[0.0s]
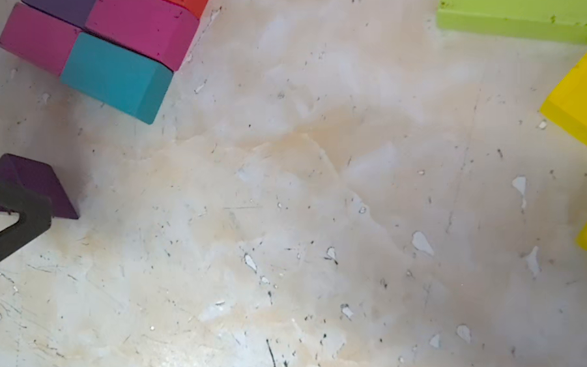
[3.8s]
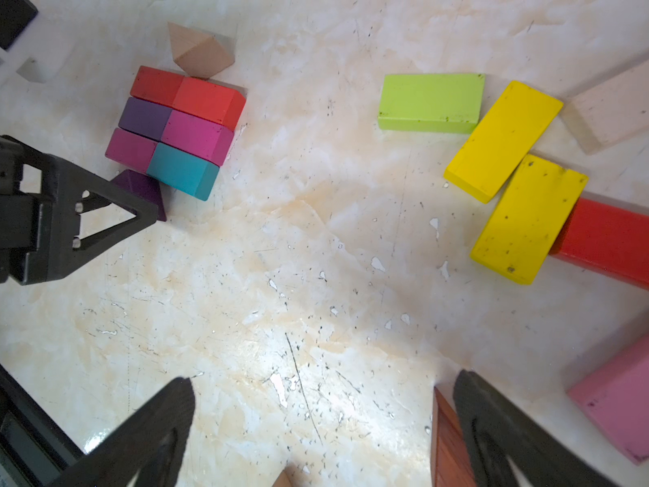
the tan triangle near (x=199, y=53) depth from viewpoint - 22.4 cm
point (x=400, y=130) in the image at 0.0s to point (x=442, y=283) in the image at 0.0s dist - 6.3 cm
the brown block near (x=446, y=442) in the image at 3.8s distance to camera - 13.5 cm
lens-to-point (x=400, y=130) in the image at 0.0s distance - 19.6 cm
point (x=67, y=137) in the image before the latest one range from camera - 25.6 cm
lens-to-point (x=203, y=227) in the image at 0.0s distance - 21.8 cm
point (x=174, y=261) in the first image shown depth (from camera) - 22.0 cm
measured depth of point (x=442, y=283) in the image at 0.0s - 18.0 cm
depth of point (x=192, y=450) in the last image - 20.9 cm
